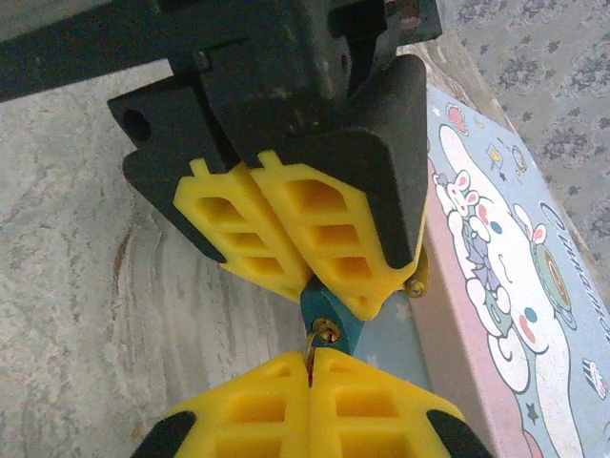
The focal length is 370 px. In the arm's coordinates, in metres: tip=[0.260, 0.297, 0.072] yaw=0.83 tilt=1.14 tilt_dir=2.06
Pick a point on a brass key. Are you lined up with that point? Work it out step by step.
Brass key: pixel (311, 353)
Where the gripper would land, going straight down: (219, 401)
Gap right in the picture: about -0.003 m
Gap up in the picture: about 0.002 m
Picture right, in the arm's axes = (cos(yaw), sin(yaw)) = (cos(0.83), sin(0.83)) = (0.675, 0.738)
Picture up, in the arm's axes = (-sin(yaw), cos(yaw)) = (-0.738, 0.675)
Move = gap right * picture right + gap up * picture up = -0.003 * (0.675, 0.738) + 0.002 * (-0.738, 0.675) = (-0.004, -0.001) m
New position = tip + move = (0.260, 0.297) + (-0.004, -0.001) = (0.256, 0.296) m
Length of the move = sqrt((-0.004)^2 + (-0.001)^2) = 0.004 m
Lined up (within 0.02 m)? 0.004 < 0.02, so yes
